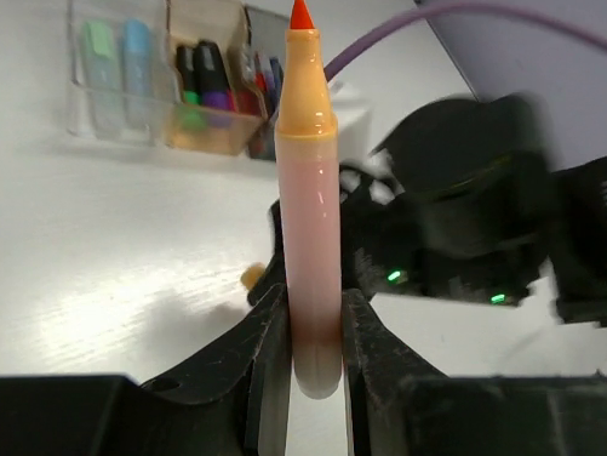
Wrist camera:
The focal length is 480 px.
sensor-to-uncapped orange marker at x=310, y=189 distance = 10.4 centimetres
distance from camera to pixel x=561, y=117 = 76.0 centimetres
pixel x=324, y=404 camera depth = 4.1 centimetres
pixel x=382, y=112 depth value = 64.8 centimetres
deeper object, pixel x=603, y=152 vs pixel x=406, y=272 = pixel x=603, y=152
